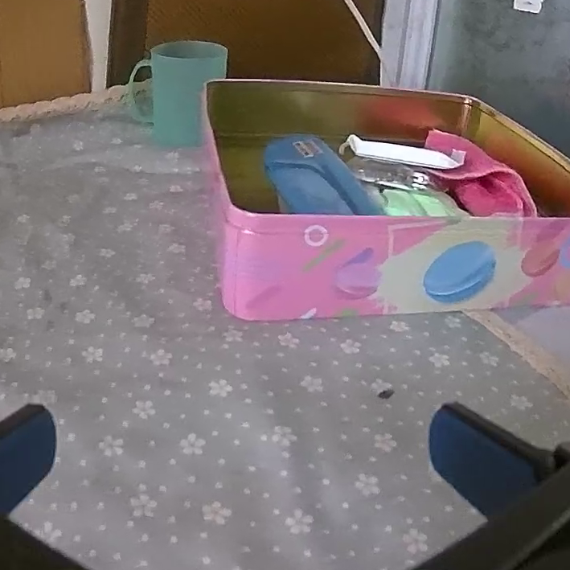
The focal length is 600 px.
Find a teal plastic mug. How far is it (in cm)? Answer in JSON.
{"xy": [179, 67], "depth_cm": 55.9}
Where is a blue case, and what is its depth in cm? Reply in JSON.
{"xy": [309, 177], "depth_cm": 41.4}
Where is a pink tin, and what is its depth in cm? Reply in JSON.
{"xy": [282, 267], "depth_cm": 33.5}
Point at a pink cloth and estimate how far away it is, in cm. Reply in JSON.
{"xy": [487, 187], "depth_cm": 46.3}
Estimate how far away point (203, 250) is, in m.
0.417
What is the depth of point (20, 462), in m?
0.109
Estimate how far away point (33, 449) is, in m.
0.114
